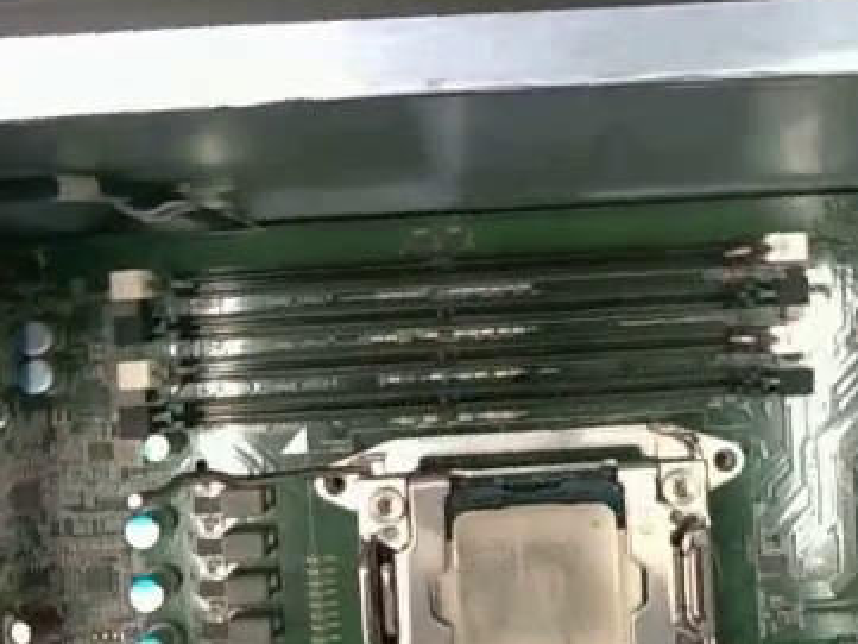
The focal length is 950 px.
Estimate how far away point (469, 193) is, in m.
0.205
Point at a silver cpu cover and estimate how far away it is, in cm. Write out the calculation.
Pixel: (526, 545)
Endpoints: (363, 595), (712, 577)
Size in pixels = √((712 - 363)² + (595 - 577)²) = 349 px
Real size ≈ 8.2 cm
Distance from the camera = focal length × real size / size in pixels = 950 × 8.2 / 349 = 22.3 cm
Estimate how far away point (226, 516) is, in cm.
22.0
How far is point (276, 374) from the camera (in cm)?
22.5
